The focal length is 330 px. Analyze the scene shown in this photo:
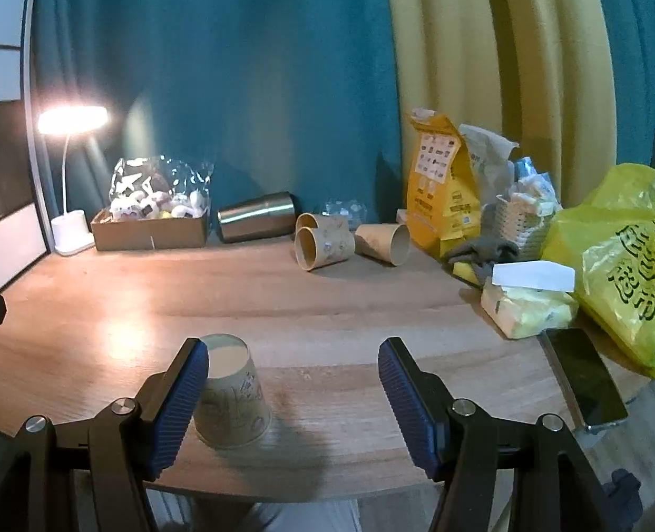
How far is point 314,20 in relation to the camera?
0.525 meters

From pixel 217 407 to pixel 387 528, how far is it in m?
0.219

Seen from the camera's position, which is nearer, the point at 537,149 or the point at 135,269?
the point at 135,269

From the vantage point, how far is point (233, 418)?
0.229 m

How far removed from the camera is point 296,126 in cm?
63.9

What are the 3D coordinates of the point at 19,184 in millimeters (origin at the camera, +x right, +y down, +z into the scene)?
(-643, -172, 436)

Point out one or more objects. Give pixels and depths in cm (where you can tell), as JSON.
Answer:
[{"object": "lit desk lamp", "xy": [70, 122], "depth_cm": 44.5}, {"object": "yellow bag", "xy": [635, 265]}, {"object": "phone", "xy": [584, 376]}, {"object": "tissue pack", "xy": [527, 306], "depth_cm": 35.3}]

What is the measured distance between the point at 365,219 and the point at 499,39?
560 millimetres

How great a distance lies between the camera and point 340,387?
31.2 centimetres

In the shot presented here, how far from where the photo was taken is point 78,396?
0.819 feet

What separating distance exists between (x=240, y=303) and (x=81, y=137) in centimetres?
53.0

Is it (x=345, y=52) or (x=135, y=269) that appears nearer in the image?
(x=135, y=269)

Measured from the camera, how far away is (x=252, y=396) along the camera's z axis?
0.776ft

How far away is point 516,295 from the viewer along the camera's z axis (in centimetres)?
36.3

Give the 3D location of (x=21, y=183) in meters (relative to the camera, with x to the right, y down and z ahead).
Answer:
(-0.642, -0.174, 0.442)

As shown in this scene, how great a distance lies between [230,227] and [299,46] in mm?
402

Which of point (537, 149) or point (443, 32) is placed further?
point (537, 149)

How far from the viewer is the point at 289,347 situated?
36.6 centimetres
